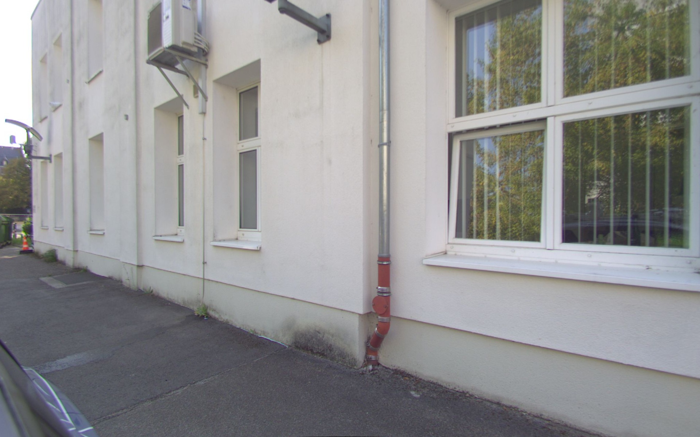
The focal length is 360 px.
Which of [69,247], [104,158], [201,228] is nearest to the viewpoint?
[201,228]

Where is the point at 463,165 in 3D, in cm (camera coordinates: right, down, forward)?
(114, -48, 349)

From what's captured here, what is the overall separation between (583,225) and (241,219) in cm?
428

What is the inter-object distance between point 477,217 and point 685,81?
169cm

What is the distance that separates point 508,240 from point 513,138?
872 mm

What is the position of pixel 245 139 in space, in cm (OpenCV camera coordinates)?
(-146, -112, 540)

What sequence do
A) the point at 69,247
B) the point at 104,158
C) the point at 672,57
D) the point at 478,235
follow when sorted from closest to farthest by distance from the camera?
the point at 672,57 → the point at 478,235 → the point at 104,158 → the point at 69,247

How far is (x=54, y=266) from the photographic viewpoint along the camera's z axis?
29.4ft

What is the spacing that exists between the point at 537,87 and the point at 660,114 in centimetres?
128

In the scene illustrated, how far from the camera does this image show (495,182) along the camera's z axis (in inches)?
134

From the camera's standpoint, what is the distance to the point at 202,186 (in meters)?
5.35

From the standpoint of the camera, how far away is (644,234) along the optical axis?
8.29ft

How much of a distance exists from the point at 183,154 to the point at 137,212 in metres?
1.40

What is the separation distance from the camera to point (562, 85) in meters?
2.84

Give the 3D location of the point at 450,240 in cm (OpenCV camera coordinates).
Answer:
(98, 21, 336)

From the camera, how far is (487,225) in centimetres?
321

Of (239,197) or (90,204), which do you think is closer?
(239,197)

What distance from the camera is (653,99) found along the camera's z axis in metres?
2.69

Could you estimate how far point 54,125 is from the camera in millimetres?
11308

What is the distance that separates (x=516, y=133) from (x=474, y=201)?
701 millimetres

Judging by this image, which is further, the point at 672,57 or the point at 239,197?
the point at 239,197

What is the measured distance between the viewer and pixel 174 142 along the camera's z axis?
6.77 meters

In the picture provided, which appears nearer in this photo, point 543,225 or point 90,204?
point 543,225
